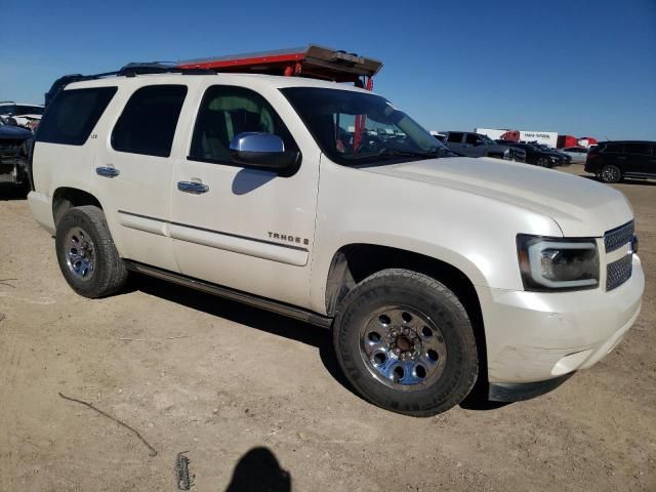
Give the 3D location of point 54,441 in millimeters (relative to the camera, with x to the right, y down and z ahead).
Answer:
(-1402, 1002, 2709)

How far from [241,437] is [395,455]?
81 cm

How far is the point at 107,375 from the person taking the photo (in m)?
3.39

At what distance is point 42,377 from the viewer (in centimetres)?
334

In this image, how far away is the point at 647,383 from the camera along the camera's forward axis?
11.4 ft

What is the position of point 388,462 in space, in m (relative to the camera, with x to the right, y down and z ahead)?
(0.31, 1.09, 2.65)

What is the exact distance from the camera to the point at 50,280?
520 centimetres

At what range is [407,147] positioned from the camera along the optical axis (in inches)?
148

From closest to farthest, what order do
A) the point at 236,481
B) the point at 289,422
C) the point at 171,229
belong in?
the point at 236,481 < the point at 289,422 < the point at 171,229

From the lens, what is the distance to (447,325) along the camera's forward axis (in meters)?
2.77

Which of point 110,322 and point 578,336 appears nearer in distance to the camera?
point 578,336

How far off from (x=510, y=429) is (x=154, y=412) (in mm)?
2019

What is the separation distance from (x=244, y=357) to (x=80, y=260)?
1969mm

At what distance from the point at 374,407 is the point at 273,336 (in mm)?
1210

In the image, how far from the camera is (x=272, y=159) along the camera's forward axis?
3.11m

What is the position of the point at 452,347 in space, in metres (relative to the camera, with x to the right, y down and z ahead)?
(0.66, 0.54, 2.78)

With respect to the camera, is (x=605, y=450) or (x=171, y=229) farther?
(x=171, y=229)

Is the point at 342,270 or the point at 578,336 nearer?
the point at 578,336

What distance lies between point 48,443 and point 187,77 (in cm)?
258

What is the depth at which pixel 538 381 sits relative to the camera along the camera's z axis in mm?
2734

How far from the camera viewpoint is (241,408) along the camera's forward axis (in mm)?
3088

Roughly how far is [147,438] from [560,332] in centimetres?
216

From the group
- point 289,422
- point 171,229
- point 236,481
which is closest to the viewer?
point 236,481
